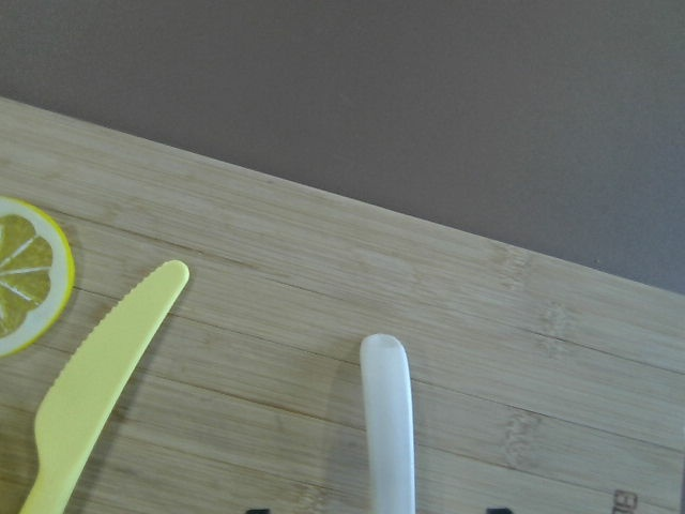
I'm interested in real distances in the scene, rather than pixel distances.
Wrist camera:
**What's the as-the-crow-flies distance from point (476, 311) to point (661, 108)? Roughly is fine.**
The real-world distance between point (476, 311) and point (661, 108) is approximately 0.15 metres.

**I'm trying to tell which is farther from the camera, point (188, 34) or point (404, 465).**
Of point (188, 34) and point (404, 465), the camera is farther from point (188, 34).

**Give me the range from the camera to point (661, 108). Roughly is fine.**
Point (661, 108) sits 0.24 metres from the camera.

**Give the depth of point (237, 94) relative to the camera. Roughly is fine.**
The photo places point (237, 94) at a depth of 0.21 metres.

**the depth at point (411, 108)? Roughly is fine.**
Point (411, 108) lies at roughly 0.22 metres from the camera.

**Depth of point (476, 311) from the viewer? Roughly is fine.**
The distance between the lens and point (476, 311) is 0.19 metres.

